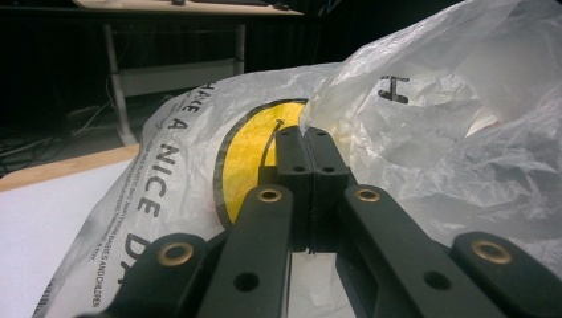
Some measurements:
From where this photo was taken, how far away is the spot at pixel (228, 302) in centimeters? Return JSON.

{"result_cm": 4.8}

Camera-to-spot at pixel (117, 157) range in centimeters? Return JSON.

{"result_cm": 41.8}

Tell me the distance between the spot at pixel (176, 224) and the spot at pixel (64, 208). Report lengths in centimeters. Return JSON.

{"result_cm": 25.5}

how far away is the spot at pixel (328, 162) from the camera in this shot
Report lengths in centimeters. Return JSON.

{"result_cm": 9.0}

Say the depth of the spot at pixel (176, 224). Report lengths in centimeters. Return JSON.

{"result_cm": 12.0}

